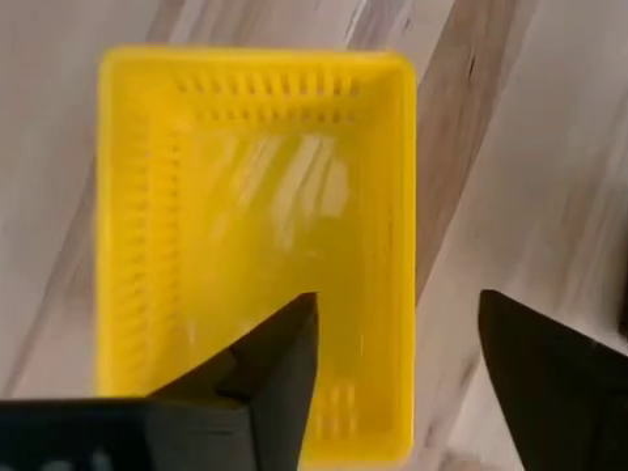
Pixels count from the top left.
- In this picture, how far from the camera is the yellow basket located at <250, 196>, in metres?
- The depth is 0.225 metres.
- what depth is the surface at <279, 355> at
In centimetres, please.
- Somewhere near 7.1 centimetres.
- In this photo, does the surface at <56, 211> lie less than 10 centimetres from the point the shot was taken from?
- No
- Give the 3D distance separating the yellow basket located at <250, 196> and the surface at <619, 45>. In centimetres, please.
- ~22.3 centimetres
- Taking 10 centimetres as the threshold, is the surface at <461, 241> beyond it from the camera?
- Yes
